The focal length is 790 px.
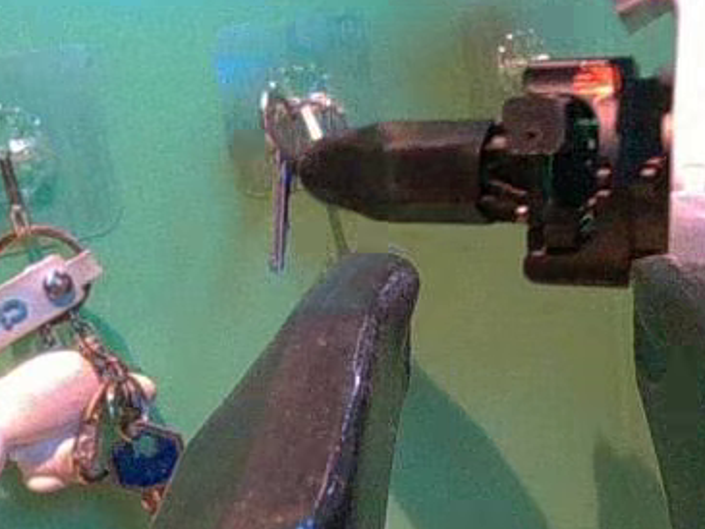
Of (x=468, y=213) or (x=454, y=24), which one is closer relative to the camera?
(x=468, y=213)

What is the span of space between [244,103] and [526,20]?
11.6 centimetres

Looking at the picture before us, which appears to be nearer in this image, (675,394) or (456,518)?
(675,394)

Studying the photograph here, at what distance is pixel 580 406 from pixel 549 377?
0.93 inches

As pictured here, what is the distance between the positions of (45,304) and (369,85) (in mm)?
124

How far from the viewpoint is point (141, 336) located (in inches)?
10.05

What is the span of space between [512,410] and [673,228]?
0.525ft

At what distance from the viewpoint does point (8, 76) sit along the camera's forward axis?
230mm

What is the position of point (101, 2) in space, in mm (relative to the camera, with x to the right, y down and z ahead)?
(-73, -77, 236)

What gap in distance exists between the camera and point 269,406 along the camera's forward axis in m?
0.069

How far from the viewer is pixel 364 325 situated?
0.078 meters

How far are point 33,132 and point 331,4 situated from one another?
3.97 inches

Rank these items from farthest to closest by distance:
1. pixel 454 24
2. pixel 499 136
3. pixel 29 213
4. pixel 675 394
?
pixel 454 24 > pixel 29 213 > pixel 499 136 > pixel 675 394

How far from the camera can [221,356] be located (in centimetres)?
26.6

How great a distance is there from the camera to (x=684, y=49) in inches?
6.77

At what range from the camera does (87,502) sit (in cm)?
25.5

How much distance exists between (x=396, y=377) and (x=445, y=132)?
13.1 cm

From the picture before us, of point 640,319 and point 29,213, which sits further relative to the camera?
point 29,213

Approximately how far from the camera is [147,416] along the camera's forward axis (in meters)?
0.243

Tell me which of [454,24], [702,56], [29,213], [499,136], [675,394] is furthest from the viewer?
[454,24]

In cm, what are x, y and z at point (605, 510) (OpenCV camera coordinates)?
(11.5, 11.2, 35.1)

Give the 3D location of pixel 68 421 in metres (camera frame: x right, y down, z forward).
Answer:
(-0.076, 0.042, 0.226)

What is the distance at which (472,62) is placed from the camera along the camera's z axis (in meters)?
0.287
